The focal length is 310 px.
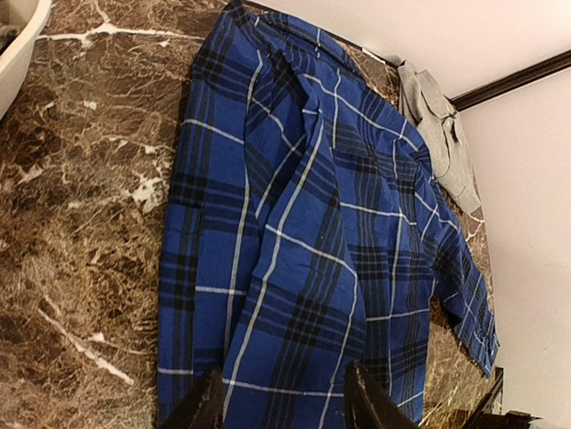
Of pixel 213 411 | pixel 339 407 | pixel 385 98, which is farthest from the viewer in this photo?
pixel 385 98

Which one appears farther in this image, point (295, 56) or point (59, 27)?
point (295, 56)

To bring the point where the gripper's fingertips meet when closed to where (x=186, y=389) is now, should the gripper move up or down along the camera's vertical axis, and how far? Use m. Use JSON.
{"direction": "down", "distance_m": 0.069}

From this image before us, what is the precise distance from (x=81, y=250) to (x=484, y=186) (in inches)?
33.02

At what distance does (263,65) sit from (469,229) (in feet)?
1.684

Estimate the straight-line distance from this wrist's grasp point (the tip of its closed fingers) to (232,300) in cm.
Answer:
13.7

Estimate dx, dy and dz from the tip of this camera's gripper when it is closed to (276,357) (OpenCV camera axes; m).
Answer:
(-0.004, 0.060, 0.138)

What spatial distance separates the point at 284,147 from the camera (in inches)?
10.85

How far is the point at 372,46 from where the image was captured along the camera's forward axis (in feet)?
1.555

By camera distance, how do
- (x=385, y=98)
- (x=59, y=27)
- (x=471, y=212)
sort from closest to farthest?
(x=59, y=27) < (x=385, y=98) < (x=471, y=212)

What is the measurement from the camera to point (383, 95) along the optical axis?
17.20 inches

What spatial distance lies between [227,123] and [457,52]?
0.535 meters

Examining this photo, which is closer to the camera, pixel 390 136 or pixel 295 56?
pixel 295 56

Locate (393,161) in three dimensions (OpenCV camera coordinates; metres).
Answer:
(0.159, -0.075, 0.397)

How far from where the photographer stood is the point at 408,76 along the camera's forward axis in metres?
0.455

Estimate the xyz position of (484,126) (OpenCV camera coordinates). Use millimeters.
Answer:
(546, -234, 656)

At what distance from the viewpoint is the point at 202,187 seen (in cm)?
22.5

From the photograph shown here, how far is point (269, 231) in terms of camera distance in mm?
248

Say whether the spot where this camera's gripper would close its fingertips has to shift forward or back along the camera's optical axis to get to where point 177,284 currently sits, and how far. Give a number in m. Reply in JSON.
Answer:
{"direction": "forward", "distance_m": 0.110}

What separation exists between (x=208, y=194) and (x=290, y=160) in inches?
3.52

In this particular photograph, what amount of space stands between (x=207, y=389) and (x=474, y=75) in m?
0.797

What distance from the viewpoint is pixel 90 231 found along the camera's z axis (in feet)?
0.612

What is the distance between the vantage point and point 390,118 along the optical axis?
0.391m

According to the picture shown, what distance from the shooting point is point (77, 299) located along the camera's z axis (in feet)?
0.565

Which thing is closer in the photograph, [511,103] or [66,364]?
[66,364]

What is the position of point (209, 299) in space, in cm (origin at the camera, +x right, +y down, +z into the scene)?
(-5.0, 6.1, 21.4)

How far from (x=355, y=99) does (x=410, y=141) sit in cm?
10.7
